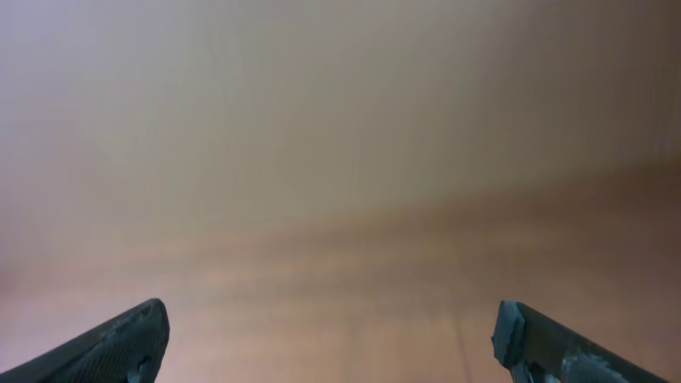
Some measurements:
[request] With the surface at column 587, row 243 as zero, what's the depth of the worktop at column 341, row 160?
[reply] around 0.185 m
[request] Can you tell how far the surface at column 429, row 96 is from the camera?
[reply] around 0.554 m
[request] The surface at column 71, row 230 is less than 1 m from camera, true? Yes or no?
[reply] yes
[request] For this image, determine the depth of the surface at column 360, row 297.
[reply] around 0.415 m
[request] Distance, the surface at column 569, row 128 to the worktop at column 341, row 160?
[reply] around 0.379 m
[request] How far does the surface at column 587, row 243 sit from the surface at column 360, row 297?
[reply] around 0.287 m
[request] More than 0.3 m between the camera and the surface at column 569, row 128? Yes or no?
[reply] yes
[request] If I'm looking through this camera, how far away is the surface at column 65, row 193?
[reply] around 0.660 m
